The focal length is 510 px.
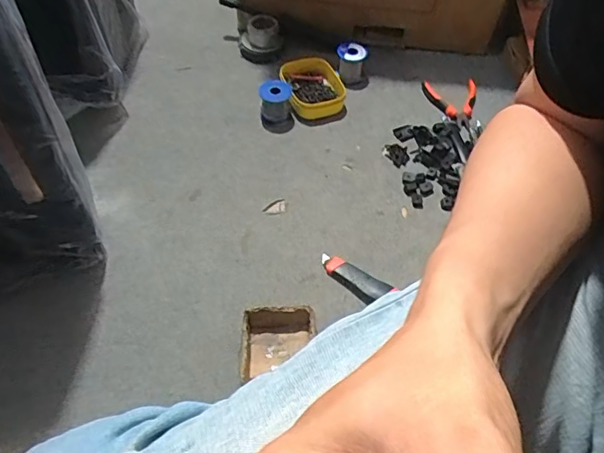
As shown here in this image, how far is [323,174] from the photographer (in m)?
0.98

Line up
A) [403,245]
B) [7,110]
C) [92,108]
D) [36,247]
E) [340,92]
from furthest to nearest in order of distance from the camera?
[340,92] → [92,108] → [403,245] → [36,247] → [7,110]

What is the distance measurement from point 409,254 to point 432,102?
405 millimetres

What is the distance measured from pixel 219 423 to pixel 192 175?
0.76 meters

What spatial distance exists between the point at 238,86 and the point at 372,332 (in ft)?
2.97

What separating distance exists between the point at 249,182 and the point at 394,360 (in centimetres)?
80.5

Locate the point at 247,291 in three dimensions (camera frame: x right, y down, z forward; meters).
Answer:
(-0.087, 0.105, 0.829)

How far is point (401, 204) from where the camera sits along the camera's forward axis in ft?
3.08

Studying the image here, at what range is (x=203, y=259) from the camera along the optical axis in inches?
33.89

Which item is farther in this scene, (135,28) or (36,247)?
(135,28)

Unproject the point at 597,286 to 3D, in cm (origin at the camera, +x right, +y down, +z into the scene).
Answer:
(19.1, 3.8, 31.8)

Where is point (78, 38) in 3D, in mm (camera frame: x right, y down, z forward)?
(-367, -310, 883)

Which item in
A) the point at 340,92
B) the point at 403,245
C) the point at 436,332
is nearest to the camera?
the point at 436,332

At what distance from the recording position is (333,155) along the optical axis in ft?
3.31

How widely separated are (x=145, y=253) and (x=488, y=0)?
89.1cm

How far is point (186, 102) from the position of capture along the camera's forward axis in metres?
1.05

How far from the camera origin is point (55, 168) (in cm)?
67.2

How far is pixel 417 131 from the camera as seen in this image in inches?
41.38

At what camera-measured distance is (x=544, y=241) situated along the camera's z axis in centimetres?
26.5

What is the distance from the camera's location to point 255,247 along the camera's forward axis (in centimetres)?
87.7

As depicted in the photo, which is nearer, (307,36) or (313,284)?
(313,284)

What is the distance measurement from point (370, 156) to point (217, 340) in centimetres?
46.6

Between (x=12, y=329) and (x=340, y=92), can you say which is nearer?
(x=12, y=329)
